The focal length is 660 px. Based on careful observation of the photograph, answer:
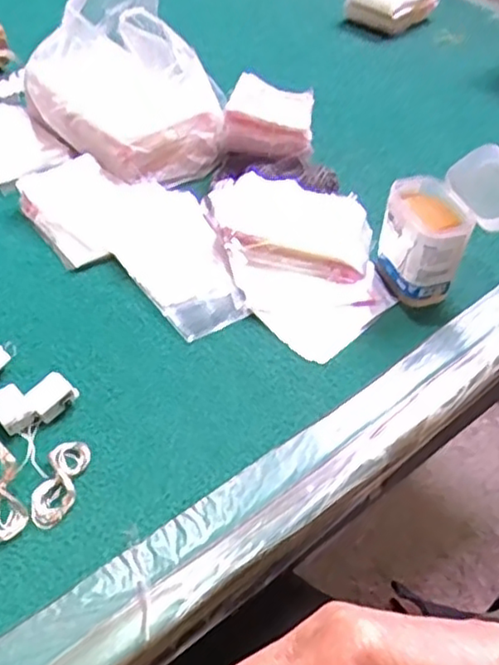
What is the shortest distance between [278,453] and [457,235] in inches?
7.85

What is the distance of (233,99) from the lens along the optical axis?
635 mm

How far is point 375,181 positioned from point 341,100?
15.7cm

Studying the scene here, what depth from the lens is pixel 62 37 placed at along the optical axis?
0.59m

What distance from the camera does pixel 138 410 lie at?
412 mm

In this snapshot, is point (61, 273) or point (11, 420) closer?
point (11, 420)

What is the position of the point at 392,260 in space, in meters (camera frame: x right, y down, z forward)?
(0.107, -0.053, 0.499)

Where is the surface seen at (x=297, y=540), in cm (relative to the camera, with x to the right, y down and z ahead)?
(2.8, 11.8, 36.7)

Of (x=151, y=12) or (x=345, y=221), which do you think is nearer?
(x=345, y=221)

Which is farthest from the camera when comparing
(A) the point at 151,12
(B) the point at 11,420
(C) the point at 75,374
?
(A) the point at 151,12

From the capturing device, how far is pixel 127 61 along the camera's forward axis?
592 mm

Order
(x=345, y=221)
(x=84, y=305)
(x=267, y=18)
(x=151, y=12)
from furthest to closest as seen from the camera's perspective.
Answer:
(x=267, y=18) → (x=151, y=12) → (x=345, y=221) → (x=84, y=305)

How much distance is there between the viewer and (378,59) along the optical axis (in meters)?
0.82

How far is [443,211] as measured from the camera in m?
0.48

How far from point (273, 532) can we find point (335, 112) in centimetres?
49.1

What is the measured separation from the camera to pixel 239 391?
426mm

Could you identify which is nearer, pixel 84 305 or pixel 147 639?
pixel 147 639

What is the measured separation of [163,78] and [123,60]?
36mm

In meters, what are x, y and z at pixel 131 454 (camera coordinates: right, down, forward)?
(-0.070, 0.073, 0.388)

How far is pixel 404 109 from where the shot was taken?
76.6 centimetres

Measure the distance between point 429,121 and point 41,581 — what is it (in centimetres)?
61.5

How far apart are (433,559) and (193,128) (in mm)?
710

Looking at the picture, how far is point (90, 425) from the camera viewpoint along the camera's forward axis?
0.40m
